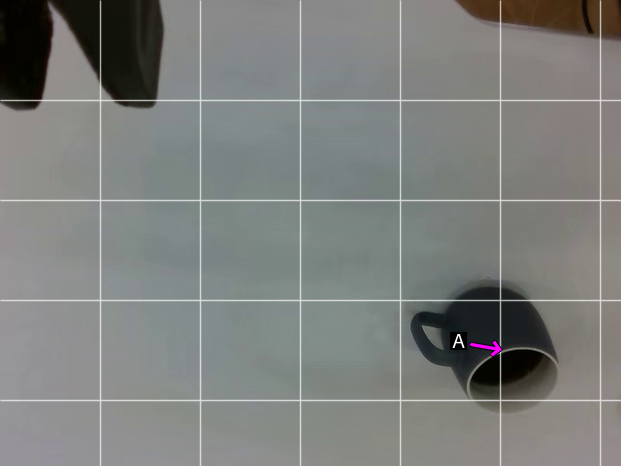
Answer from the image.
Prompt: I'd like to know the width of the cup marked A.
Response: around 3.8 inches

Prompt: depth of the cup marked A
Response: around 19.9 inches

